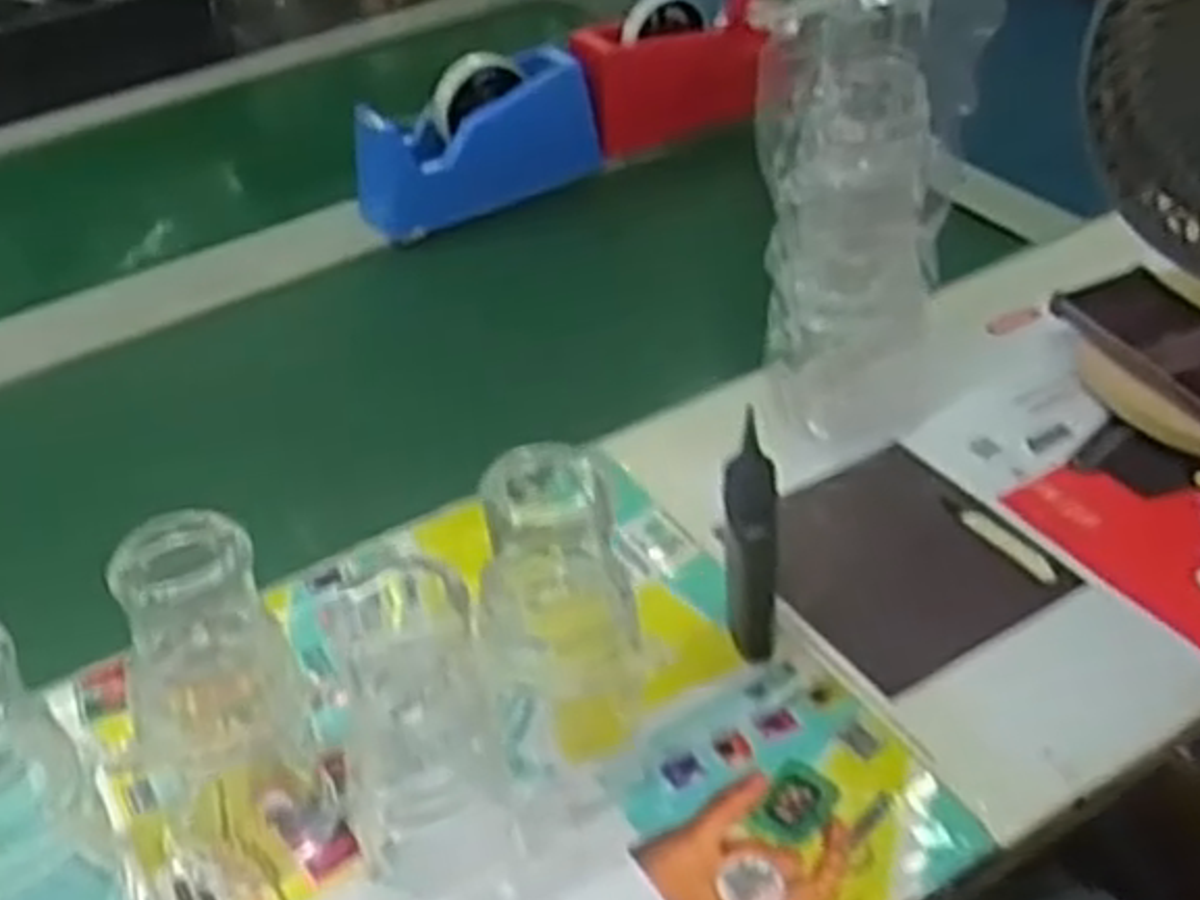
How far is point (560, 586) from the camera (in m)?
0.574
